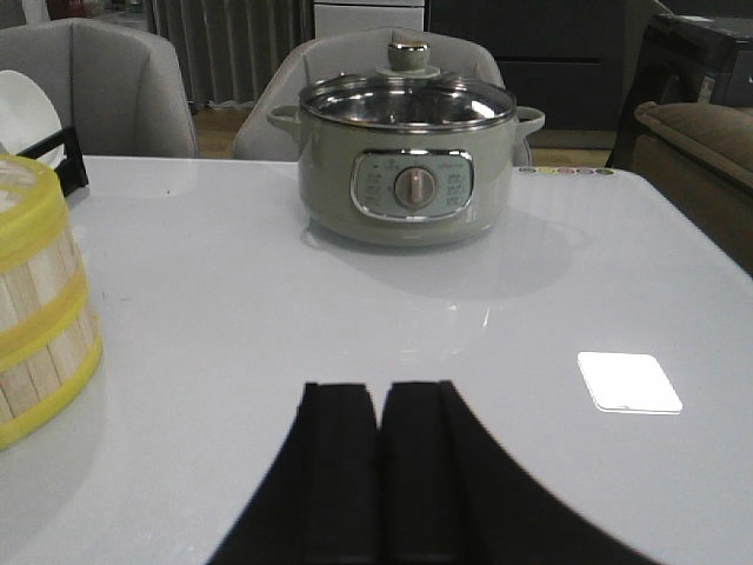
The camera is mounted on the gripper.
- Is the pot @ (406, 146) small enough across to fit a 34 cm opening? Write 1 for yes and 0 for no.
- 1
- At what distance from the camera does the pot @ (406, 146) appear?
- The z-distance from the camera to the pot @ (406, 146) is 55.5 cm.
